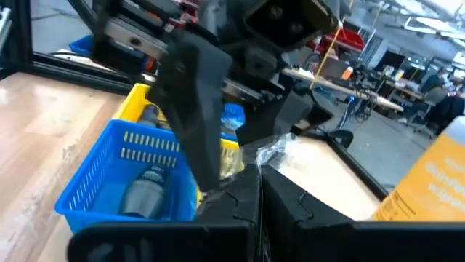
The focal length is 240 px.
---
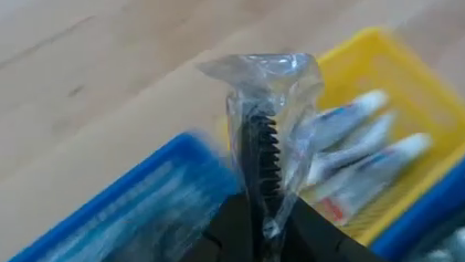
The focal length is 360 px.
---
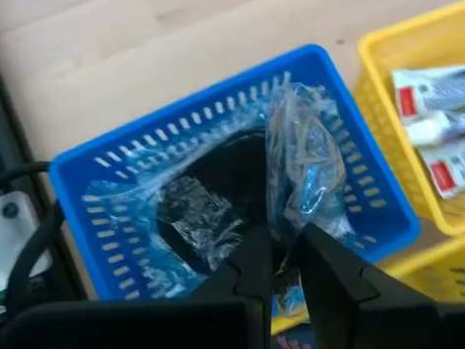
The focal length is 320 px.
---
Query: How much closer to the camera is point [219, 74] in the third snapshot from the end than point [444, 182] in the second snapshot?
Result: 101 mm
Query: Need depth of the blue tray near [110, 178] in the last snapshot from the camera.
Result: 177 mm
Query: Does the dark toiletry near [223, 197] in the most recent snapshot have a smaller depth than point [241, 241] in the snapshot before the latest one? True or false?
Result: false
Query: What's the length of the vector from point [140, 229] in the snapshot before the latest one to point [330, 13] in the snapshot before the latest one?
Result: 272 mm
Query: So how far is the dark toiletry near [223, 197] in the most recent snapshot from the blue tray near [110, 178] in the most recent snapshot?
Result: 62 mm
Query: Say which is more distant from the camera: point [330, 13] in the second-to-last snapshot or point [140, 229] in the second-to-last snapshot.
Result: point [330, 13] in the second-to-last snapshot
